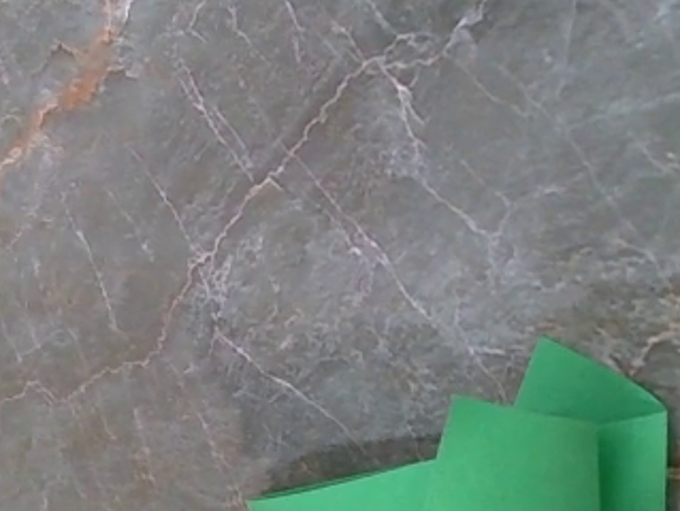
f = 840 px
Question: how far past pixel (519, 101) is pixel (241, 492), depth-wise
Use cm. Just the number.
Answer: 4.2

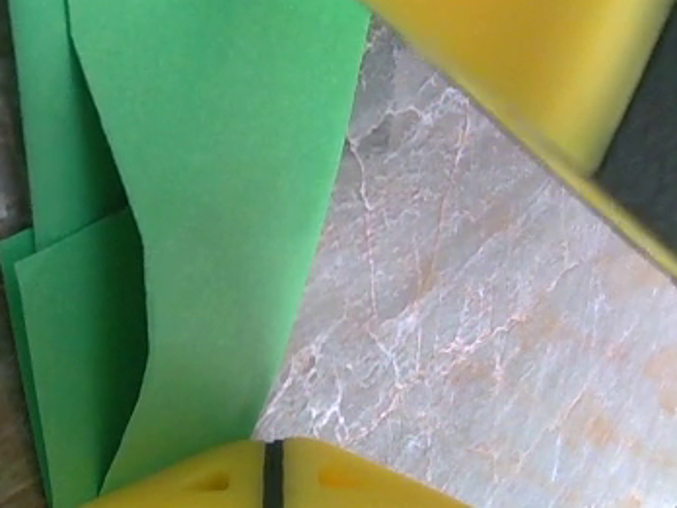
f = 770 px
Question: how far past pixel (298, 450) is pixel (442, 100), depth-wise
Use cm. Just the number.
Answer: 2.1

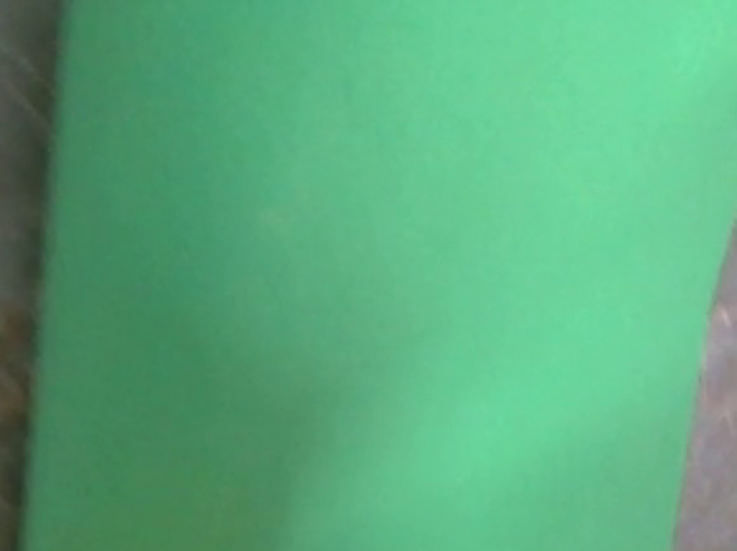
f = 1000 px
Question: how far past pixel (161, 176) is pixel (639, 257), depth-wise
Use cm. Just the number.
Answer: 4.9

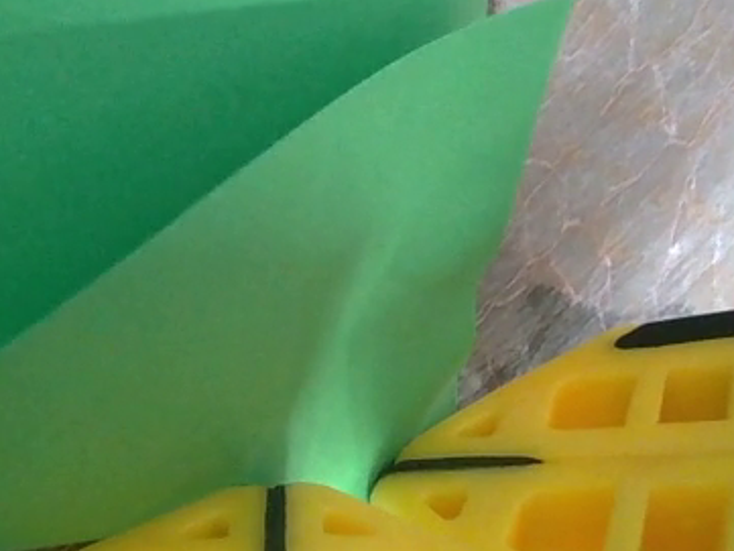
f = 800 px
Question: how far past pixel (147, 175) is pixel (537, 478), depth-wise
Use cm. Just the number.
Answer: 3.6

